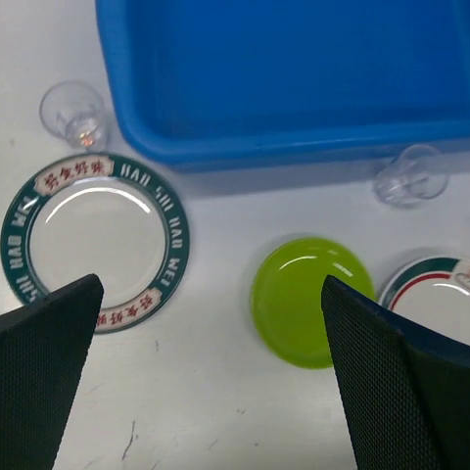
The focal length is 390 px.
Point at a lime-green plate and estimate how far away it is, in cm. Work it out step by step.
Pixel: (287, 312)
Edges: (274, 351), (340, 244)
Apparent span = √((340 - 274)² + (351 - 244)²) = 126 px
Actual span ≈ 14.7 cm
Distance = focal length × actual span / apparent span = 390 × 14.7 / 126 = 45.5 cm
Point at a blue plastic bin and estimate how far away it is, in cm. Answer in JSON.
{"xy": [221, 83], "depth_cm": 48.0}
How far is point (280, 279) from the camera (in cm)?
45.0
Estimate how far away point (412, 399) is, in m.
0.075
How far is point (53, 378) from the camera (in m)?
0.106
